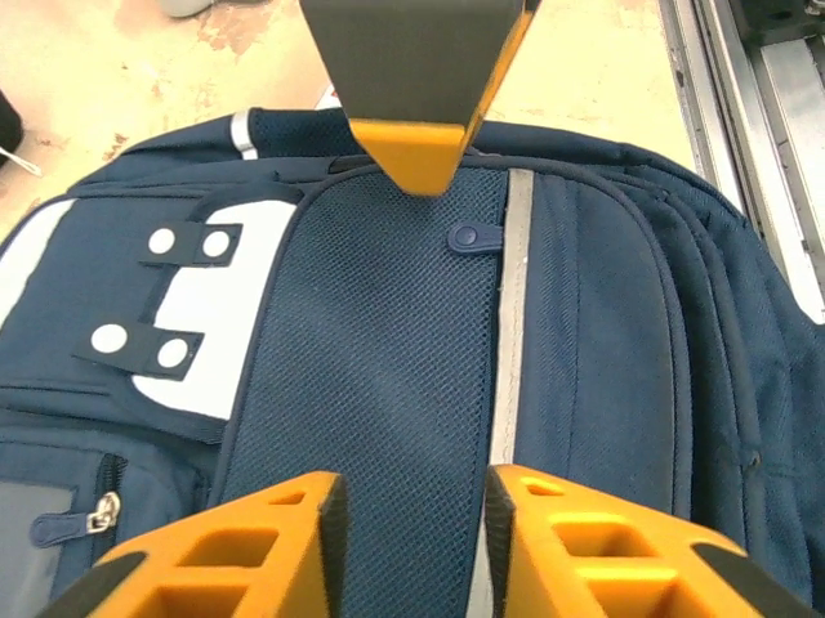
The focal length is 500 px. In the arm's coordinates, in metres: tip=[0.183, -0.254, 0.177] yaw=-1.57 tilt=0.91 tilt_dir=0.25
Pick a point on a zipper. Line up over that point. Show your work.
Zipper: pixel (53, 528)
Spot straight below the gripper: (479, 504)
Error right in the picture ≈ -0.177 m
Error up in the picture ≈ -0.009 m
Picture right, in the arm's axes = (cos(yaw), sin(yaw)) = (cos(-1.57), sin(-1.57)) = (0.001, -1.000)
Picture up, in the arm's axes = (-sin(yaw), cos(yaw)) = (1.000, 0.001)
Move = error right * picture right + error up * picture up = -0.177 * (0.001, -1.000) + (-0.009) * (1.000, 0.001) = (-0.009, 0.177) m
Target = tip + move = (0.183, -0.254) + (-0.009, 0.177) = (0.174, -0.077) m
Length of the move = sqrt((-0.009)^2 + 0.177^2) = 0.177 m
Lined up to begin with (within 0.02 m)? 0.177 >= 0.02, so no
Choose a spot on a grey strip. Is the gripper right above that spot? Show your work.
Grey strip: pixel (520, 200)
Spot straight below the gripper: (479, 504)
Error right in the picture ≈ 0.021 m
Error up in the picture ≈ 0.108 m
Picture right, in the arm's axes = (cos(yaw), sin(yaw)) = (cos(-1.57), sin(-1.57)) = (0.001, -1.000)
Picture up, in the arm's axes = (-sin(yaw), cos(yaw)) = (1.000, 0.001)
Move = error right * picture right + error up * picture up = 0.021 * (0.001, -1.000) + 0.108 * (1.000, 0.001) = (0.108, -0.021) m
Target = tip + move = (0.183, -0.254) + (0.108, -0.021) = (0.291, -0.275) m
Length of the move = sqrt(0.108^2 + (-0.021)^2) = 0.110 m
Lined up (within 0.02 m)? 0.110 >= 0.02, so no
